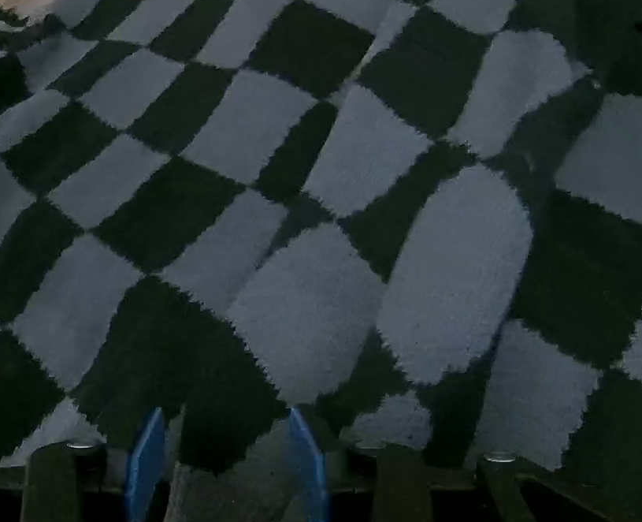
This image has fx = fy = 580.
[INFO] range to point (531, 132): 224 mm.
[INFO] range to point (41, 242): 309 mm.
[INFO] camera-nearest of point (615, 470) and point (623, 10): Point (615, 470).
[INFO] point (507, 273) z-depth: 196 mm.
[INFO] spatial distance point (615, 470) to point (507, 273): 77 mm.
